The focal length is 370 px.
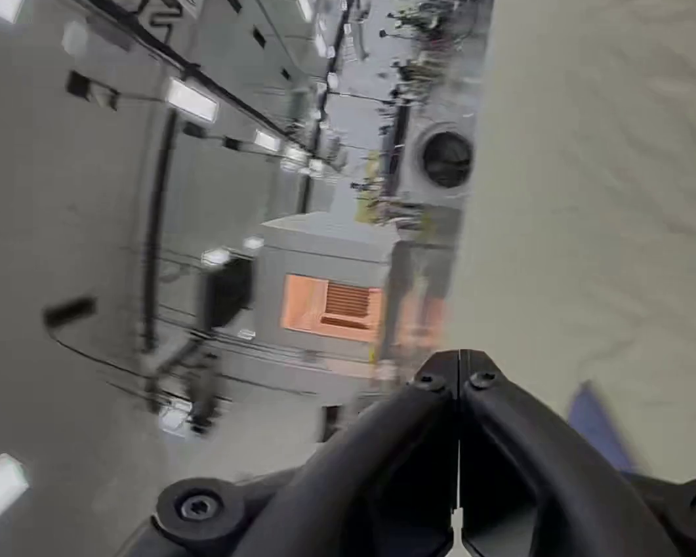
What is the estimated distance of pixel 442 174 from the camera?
7.201ft

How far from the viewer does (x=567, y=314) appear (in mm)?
435

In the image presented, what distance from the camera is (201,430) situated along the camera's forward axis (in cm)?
623.8

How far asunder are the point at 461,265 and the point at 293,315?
22.757 feet

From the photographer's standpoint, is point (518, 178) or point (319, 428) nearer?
point (518, 178)

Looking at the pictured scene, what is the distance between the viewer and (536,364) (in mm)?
510

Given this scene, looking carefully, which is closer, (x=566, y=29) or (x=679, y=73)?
(x=679, y=73)

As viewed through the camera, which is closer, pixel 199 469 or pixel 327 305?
pixel 199 469

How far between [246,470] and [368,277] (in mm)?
4192

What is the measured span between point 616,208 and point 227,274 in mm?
6628

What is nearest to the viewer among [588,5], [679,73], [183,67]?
[679,73]

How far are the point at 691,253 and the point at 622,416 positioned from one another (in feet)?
0.612

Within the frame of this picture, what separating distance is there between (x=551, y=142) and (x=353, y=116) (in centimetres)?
833.6

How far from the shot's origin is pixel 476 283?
87.6 centimetres

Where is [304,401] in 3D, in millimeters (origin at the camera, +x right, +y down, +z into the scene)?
(-913, 2370, 7122)

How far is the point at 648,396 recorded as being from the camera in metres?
0.267

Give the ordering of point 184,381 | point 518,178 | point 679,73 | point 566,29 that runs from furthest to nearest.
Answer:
point 184,381 → point 518,178 → point 566,29 → point 679,73

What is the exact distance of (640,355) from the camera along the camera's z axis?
0.285 metres

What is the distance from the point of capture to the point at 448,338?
111.2 centimetres

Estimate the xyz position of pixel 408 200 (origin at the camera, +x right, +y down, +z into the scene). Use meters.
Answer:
(0.357, -0.466, 2.178)

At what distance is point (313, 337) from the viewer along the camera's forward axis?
25.091ft

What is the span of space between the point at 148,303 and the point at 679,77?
18.648 ft

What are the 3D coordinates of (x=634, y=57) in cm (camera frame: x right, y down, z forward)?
(31.4, -24.2, 27.5)
